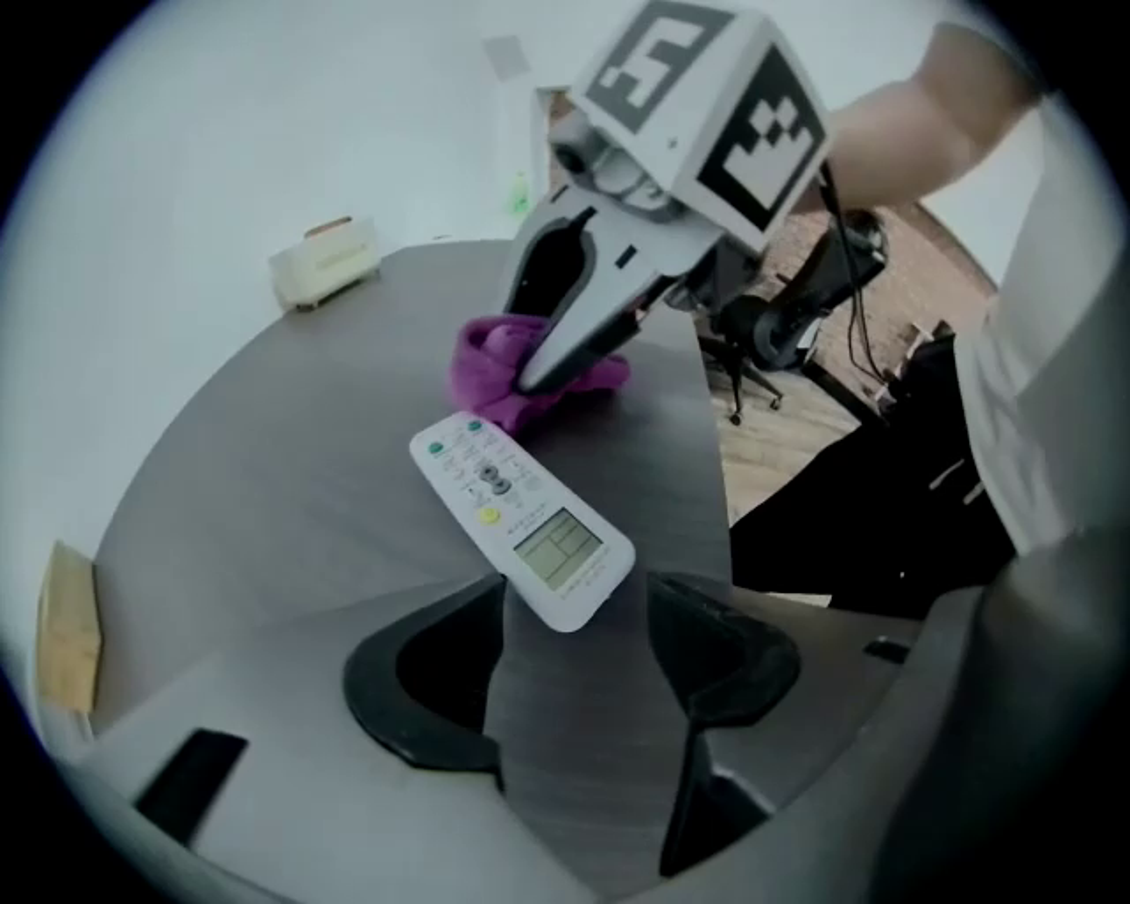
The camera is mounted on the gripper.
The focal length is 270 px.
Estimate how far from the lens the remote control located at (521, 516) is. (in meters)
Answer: ~0.115m
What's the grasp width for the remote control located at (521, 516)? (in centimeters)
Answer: ~4.9cm
